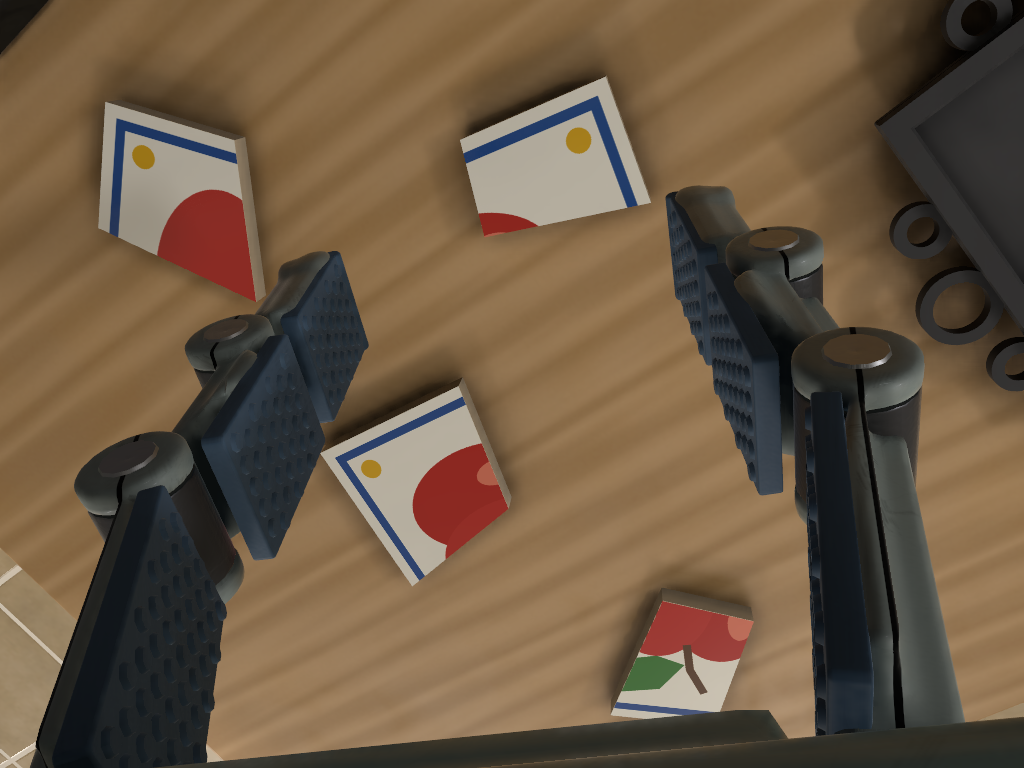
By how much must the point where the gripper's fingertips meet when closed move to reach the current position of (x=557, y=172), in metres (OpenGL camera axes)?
(0.017, 0.057, -0.114)

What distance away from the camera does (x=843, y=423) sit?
9.7 cm

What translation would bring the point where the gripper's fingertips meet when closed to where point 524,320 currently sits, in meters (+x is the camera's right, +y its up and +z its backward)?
(0.006, 0.009, -0.146)

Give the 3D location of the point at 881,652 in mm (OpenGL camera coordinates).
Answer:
(31, -23, -71)

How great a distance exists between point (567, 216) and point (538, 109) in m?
0.037

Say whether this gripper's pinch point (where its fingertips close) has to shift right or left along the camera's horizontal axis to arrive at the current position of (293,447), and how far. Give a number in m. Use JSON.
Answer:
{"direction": "left", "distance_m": 0.037}

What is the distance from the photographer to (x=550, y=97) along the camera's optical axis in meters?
0.283

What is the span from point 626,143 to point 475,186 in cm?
5.3

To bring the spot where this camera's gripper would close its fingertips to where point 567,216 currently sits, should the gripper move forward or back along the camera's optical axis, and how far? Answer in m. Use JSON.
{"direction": "forward", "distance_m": 0.119}

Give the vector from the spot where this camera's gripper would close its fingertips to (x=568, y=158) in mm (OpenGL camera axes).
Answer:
(20, 61, -112)

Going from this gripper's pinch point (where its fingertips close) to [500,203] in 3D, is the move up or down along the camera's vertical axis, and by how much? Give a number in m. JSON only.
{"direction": "up", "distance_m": 0.048}

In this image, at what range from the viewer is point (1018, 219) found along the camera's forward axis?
266mm

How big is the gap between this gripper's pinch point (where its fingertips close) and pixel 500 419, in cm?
16.6

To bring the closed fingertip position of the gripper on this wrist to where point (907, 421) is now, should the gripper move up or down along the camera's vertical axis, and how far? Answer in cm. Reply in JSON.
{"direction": "down", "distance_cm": 2.0}

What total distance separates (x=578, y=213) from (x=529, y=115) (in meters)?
0.036

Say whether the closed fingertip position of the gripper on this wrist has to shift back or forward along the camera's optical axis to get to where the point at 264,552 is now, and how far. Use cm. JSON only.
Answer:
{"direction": "back", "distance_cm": 3.7}

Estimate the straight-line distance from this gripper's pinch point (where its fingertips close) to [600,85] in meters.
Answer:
0.134

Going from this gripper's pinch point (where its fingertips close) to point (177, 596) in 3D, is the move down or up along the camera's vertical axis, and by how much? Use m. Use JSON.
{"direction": "down", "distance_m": 0.042}

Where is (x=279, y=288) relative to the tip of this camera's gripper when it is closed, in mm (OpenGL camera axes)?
(-46, 5, -1)

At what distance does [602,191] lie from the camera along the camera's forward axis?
284 mm
